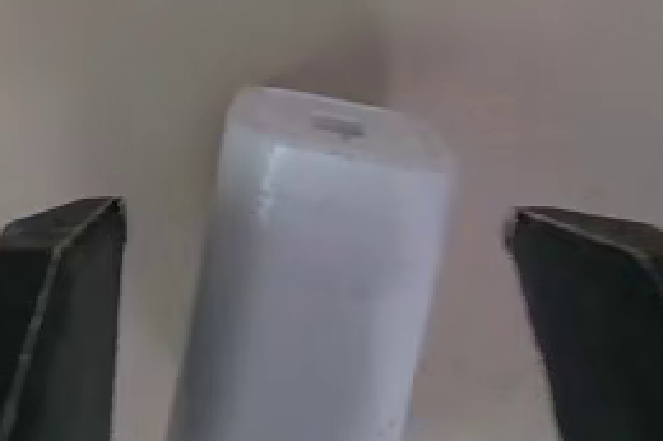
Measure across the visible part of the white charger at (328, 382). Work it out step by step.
Actual size ≈ 2.4 cm
Opposite edges: (184, 355), (409, 398)
Apparent size = √((409 − 184)² + (398 − 355)²) = 229 px
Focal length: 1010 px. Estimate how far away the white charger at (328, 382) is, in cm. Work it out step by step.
Distance from the camera = focal length × actual size ÷ apparent size = 1010 × 2.4 ÷ 229 = 10.6 cm
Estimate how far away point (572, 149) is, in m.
0.134
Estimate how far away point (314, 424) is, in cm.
10.4
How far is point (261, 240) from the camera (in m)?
0.101
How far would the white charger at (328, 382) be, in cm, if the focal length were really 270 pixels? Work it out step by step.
Distance from the camera = focal length × actual size ÷ apparent size = 270 × 2.4 ÷ 229 = 2.8 cm
